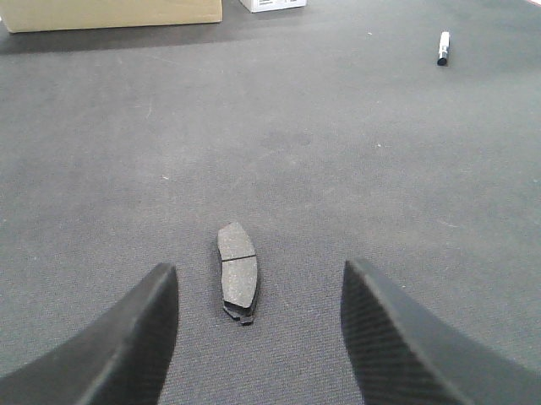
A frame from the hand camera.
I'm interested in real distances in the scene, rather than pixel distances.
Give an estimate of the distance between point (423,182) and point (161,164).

31.8 centimetres

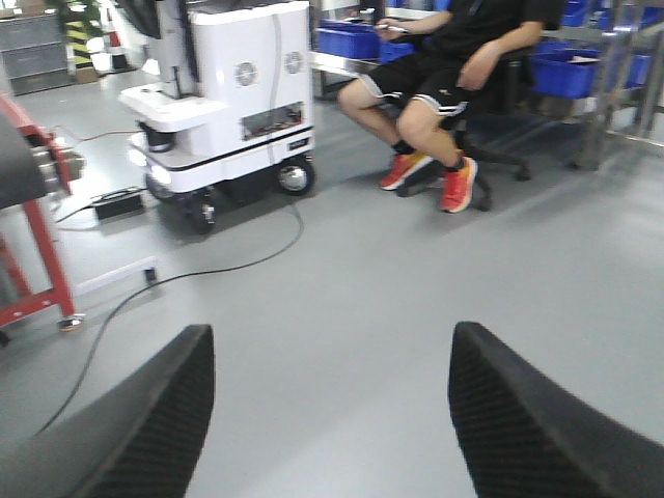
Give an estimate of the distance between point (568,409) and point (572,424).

0.6 centimetres

